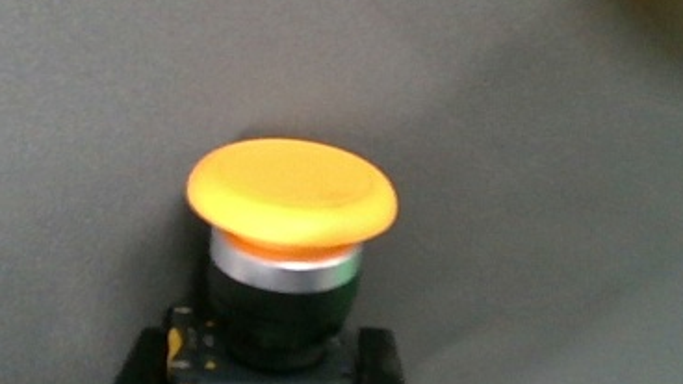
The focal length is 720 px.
Q1. Ignore everything else; how wide is the yellow button at <286, 197>?
A1. Approximately 38 millimeters

Q2. What is the depth value of the yellow button at <286, 197>?
A2. Approximately 126 millimeters

